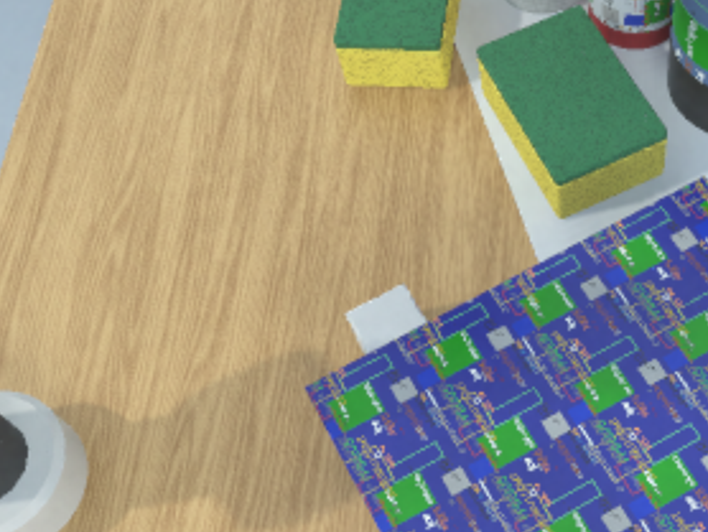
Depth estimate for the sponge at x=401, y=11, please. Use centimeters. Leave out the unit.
65.1

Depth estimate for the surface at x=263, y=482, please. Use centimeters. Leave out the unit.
56.6

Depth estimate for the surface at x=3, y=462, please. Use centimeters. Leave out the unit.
53.9

